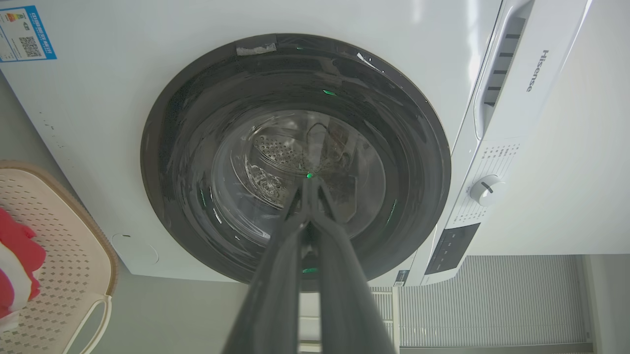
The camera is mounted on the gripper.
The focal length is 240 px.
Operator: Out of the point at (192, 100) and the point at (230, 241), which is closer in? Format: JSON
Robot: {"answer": "point at (192, 100)"}
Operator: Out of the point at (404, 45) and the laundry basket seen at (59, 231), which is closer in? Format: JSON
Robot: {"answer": "point at (404, 45)"}
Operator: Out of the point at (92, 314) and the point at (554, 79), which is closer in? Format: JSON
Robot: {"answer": "point at (554, 79)"}
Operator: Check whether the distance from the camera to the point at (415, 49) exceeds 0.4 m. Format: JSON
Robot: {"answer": false}
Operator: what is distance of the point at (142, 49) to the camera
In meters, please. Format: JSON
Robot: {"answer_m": 0.320}
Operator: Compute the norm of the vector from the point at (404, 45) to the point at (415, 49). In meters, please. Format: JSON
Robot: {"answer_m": 0.015}
